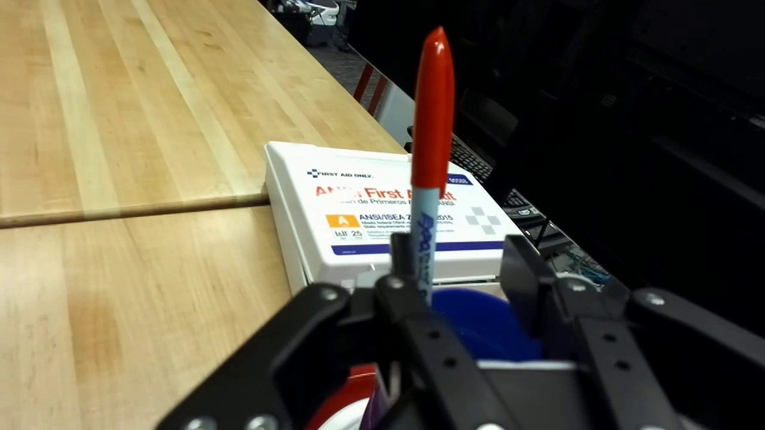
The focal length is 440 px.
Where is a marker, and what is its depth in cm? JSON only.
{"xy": [433, 137], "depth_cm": 14.8}
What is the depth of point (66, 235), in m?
0.345
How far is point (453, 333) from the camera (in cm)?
9.7
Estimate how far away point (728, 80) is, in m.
0.668
